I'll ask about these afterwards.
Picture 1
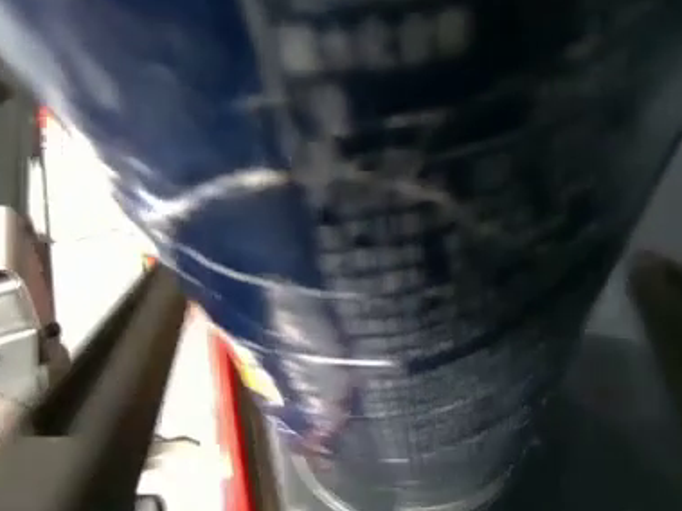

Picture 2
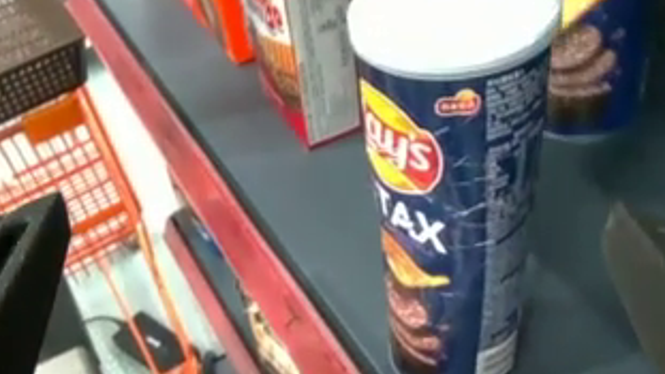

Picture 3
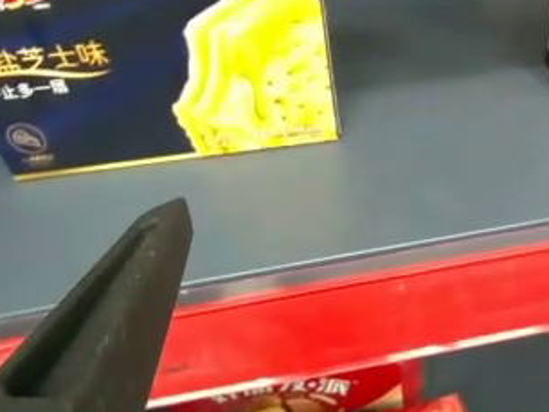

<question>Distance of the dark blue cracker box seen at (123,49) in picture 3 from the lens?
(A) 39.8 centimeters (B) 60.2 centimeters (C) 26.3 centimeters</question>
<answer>(C)</answer>
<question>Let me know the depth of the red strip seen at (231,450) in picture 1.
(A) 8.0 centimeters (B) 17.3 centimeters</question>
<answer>(B)</answer>
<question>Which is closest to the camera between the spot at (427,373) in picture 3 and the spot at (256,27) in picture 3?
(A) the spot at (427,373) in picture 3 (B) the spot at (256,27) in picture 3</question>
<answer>(B)</answer>
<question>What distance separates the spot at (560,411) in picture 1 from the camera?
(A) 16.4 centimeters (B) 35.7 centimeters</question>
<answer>(A)</answer>
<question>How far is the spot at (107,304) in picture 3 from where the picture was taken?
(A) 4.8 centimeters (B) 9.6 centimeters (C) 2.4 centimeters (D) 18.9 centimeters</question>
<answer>(B)</answer>
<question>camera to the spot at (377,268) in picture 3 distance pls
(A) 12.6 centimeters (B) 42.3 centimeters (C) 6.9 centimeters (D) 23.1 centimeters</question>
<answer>(D)</answer>
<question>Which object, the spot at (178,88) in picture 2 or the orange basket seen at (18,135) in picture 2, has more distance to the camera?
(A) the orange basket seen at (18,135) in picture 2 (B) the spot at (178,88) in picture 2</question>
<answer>(A)</answer>
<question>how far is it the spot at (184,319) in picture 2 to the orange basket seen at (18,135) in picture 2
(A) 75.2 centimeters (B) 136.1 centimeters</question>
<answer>(A)</answer>
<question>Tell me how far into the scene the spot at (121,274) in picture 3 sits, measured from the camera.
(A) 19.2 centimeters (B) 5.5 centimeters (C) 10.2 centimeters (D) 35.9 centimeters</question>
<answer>(C)</answer>
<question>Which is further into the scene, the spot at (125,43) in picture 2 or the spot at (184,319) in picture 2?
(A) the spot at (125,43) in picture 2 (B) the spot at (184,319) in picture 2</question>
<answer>(B)</answer>
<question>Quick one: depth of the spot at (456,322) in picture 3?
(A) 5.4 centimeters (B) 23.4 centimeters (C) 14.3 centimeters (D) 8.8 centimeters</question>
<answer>(B)</answer>
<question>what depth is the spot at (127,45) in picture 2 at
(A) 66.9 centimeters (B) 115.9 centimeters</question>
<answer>(A)</answer>
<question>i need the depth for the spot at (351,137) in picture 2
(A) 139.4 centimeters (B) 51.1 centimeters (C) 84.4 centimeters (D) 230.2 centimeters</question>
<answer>(B)</answer>
